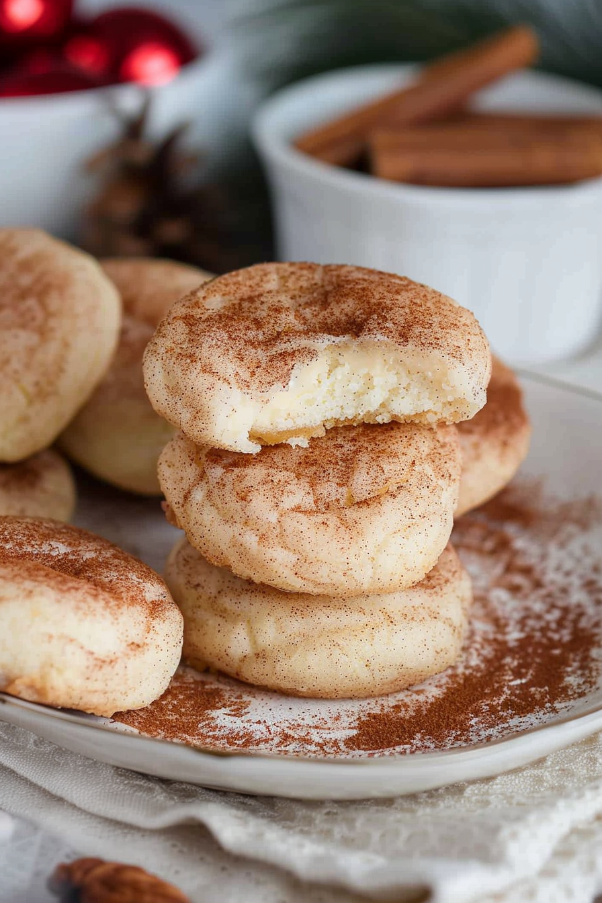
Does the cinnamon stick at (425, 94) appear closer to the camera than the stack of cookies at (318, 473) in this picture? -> No
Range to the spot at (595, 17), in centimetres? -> The spot at (595, 17) sits about 47.1 centimetres away.
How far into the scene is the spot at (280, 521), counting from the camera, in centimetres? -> 25.1 centimetres, roughly.
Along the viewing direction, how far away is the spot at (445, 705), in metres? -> Around 0.265 metres.
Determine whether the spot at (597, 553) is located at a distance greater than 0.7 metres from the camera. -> No
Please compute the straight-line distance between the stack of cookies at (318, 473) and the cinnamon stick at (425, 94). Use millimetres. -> roughly 207 millimetres
